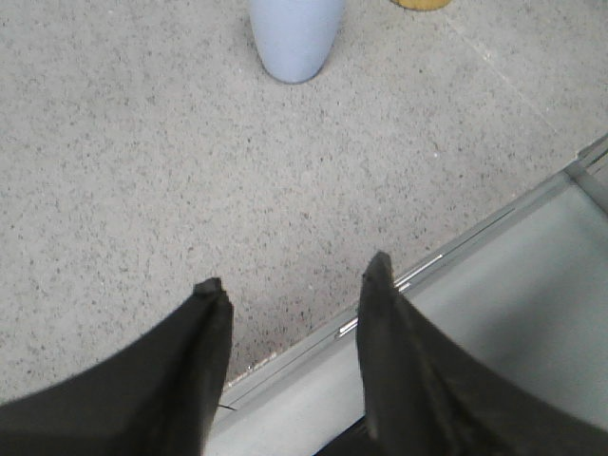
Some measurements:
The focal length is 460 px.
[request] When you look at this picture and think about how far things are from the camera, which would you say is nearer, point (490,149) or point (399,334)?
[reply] point (399,334)
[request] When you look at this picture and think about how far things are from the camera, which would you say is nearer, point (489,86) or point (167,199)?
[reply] point (167,199)
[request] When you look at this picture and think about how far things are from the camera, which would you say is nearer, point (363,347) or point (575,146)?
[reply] point (363,347)
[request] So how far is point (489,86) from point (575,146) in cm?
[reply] 8.9
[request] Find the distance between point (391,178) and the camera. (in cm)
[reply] 37.8
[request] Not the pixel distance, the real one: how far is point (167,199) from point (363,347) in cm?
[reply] 27.0
